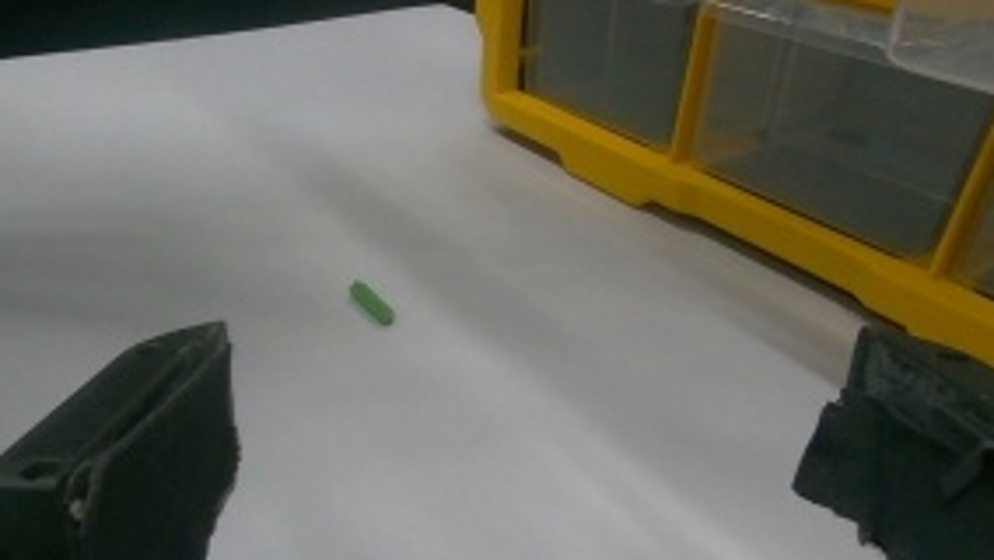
Where would you grab the organizer at (687,68), its left or right side, to pull it in toward the middle of the image?
=> left
The organiser at (838,134) gets reached by a sideways scan starting at the image centre if the scan goes which way, right or left?
=> right
